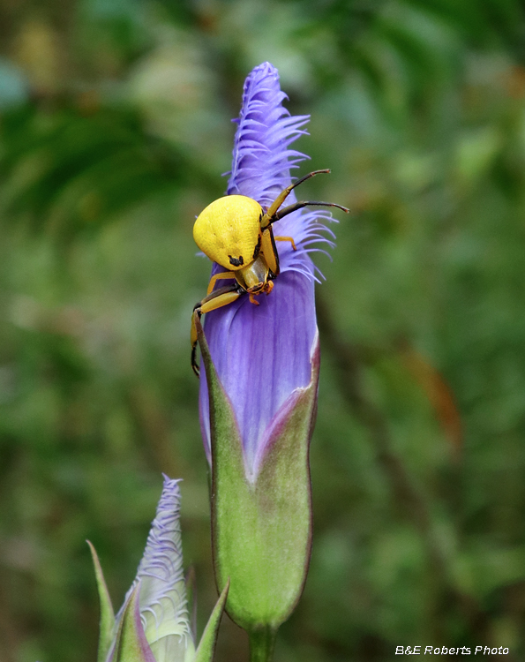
The physical length of the yellow crab spider comes to roughly 2.1 cm.
The distance of the yellow crab spider at x=243, y=247 from the purple fringed flower at x=281, y=316 is about 0.7 cm.
The purple fringed flower at x=281, y=316 appears at a camera distance of 9.8 cm.
